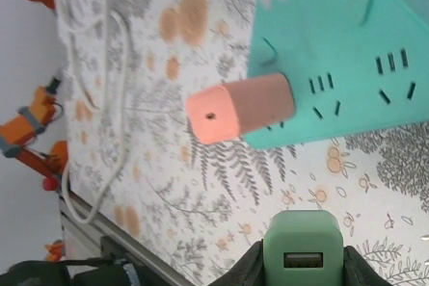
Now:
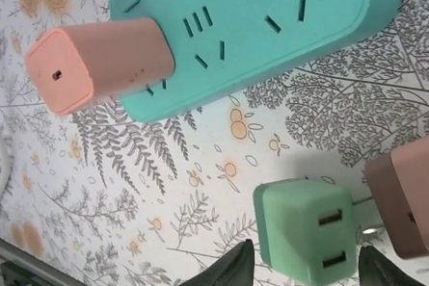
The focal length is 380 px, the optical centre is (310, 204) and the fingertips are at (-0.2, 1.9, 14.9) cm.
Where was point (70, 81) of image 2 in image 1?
[221, 122]
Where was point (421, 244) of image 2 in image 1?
out of view
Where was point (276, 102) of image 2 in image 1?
[371, 148]
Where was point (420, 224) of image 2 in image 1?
out of view
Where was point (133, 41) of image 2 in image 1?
[269, 94]
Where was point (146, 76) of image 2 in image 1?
[272, 120]
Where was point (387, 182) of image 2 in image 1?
out of view
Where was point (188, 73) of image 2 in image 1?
[304, 120]
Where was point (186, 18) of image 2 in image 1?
[311, 79]
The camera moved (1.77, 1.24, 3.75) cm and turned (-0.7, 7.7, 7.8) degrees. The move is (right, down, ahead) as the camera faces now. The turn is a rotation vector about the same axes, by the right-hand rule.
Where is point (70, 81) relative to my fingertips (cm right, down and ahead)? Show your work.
Match in image 1: (221, 122)
Lens distortion: small
Without the rotation = (221, 122) rotated by (0.7, -7.7, -7.8) degrees = (154, 130)
Disparity in x = 154 - 70 = 84 px
Pixels from centre = 154 - 310 = -156 px
Depth = (focal length × move right - pixels from centre × move ahead) / disparity = (380 × 1.77 - (-156) × 3.75) / 84 = (672.6 - (-585)) / 84 = 1257.6 / 84 = 15.0 cm
Right of the camera = (x - centre x) × depth / focal length = (70 - 310) × 15.0 / 380 = -9.5 cm
Down from the camera = (y - centre y) × depth / focal length = (81 - 204) × 15.0 / 380 = -4.9 cm
Offset = (right, down, depth) - fingertips = (-9.5, -4.9, 15.0) - (-0.2, 1.9, 14.9) = (-9.3, -6.8, 0.1) cm
If I closed now, would that point be between the fingertips? no
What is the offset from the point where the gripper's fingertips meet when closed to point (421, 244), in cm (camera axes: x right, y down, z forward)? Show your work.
Match in image 1: out of view, so can't triangulate
Depth ≈ 13.6 cm
Right of the camera = (x - centre x) × depth / focal length = (421 - 310) × 13.6 / 380 = 4.0 cm
Down from the camera = (y - centre y) × depth / focal length = (244 - 204) × 13.6 / 380 = 1.4 cm
Offset = (right, down, depth) - fingertips = (4.0, 1.4, 13.6) - (-0.2, 1.9, 14.9) = (4.2, -0.5, -1.3) cm
If I closed now, would that point be between the fingertips? maybe
